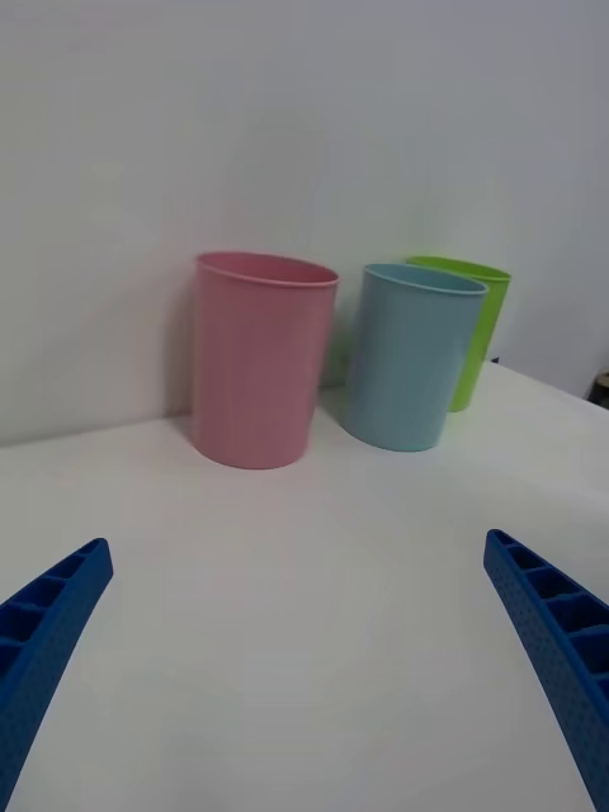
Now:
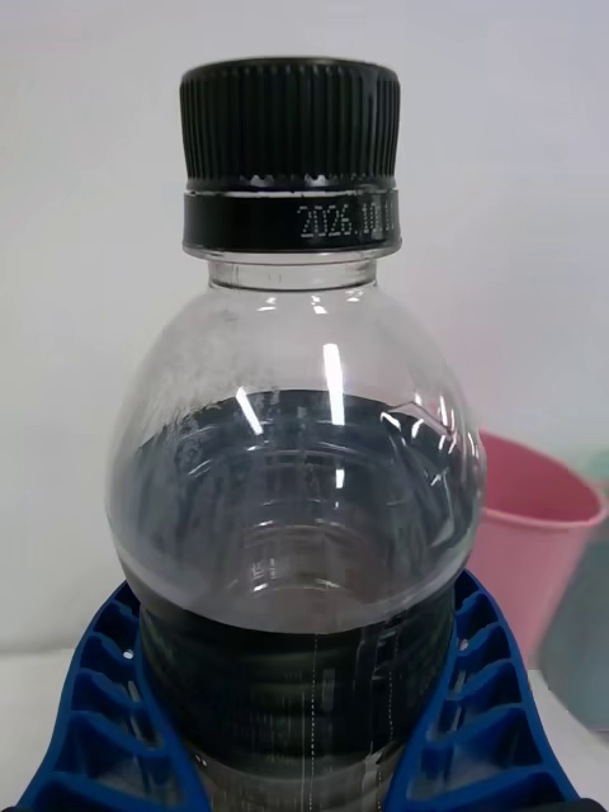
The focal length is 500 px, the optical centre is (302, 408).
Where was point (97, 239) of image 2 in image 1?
out of view
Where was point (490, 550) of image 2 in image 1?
[267, 308]
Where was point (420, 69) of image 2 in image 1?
out of view
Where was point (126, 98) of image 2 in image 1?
out of view
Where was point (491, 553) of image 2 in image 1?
[268, 310]
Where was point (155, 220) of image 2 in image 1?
out of view
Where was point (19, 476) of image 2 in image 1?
out of view
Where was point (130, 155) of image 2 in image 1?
out of view
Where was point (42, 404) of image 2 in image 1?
out of view
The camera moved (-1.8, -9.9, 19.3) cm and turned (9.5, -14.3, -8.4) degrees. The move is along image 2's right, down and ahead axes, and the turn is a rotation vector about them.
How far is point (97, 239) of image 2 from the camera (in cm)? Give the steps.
In image 1: out of view, so can't triangulate
Depth ≈ 31.4 cm
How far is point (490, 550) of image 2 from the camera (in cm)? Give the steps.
In image 1: (267, 308)
Lens distortion: small
With the camera's turn undone = (267, 308) rotated by (-9.5, 14.3, 8.4) degrees = (401, 397)
Parallax in y = 397 - 550 = -153 px
Pixels from centre = 397 - 408 = -11 px
Depth = (focal length * move down - pixels from centre * move ahead) / parallax = (500 * (-9.9) - (-11) * 19.3) / (-153) = (-4950 - (-212.3)) / (-153) = -4737.7 / (-153) = 31.0 cm
